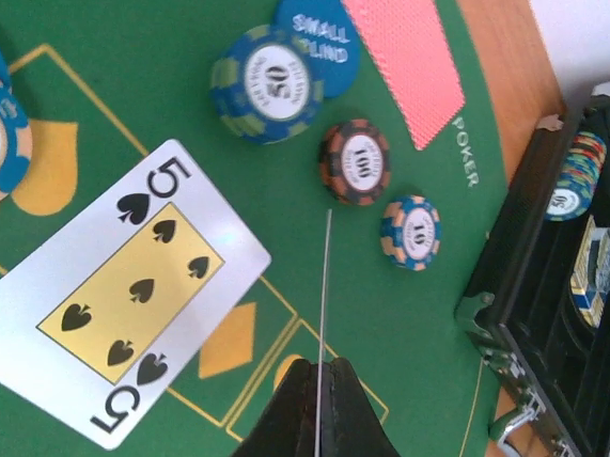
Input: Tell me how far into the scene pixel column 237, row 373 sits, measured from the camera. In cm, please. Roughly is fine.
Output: 17 cm.
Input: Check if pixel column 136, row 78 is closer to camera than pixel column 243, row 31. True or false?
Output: True.
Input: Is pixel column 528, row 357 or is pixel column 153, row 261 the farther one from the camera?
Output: Pixel column 528, row 357.
